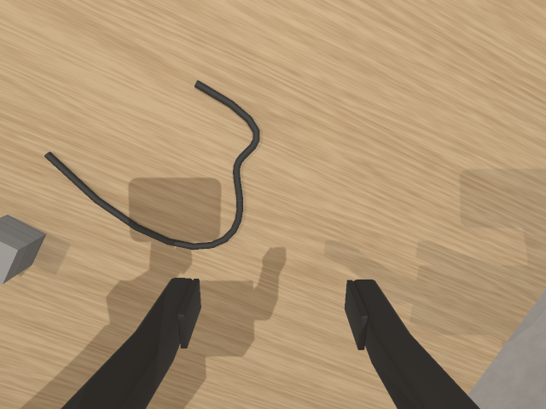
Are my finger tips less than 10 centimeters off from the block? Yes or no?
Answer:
no
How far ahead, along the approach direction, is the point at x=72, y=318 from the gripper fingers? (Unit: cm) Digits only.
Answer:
12.0
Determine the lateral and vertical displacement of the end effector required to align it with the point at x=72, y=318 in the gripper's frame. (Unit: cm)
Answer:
left 16.8, down 10.2
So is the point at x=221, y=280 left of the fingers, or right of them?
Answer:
left
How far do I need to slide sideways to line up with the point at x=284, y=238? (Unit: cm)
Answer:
right 0.9
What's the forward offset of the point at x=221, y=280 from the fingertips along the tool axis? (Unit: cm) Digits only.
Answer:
12.5
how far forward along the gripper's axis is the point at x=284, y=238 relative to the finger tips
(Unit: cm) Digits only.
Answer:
12.8
